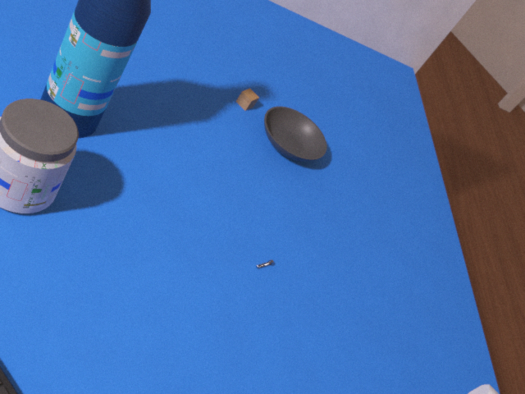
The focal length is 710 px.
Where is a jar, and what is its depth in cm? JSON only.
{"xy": [34, 153], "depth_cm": 70.2}
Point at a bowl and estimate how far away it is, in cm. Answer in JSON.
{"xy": [294, 134], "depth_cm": 110.3}
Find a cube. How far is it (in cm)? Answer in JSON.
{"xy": [247, 99], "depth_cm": 107.9}
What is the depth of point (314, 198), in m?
1.03
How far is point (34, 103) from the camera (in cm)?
73.9
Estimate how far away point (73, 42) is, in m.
0.79
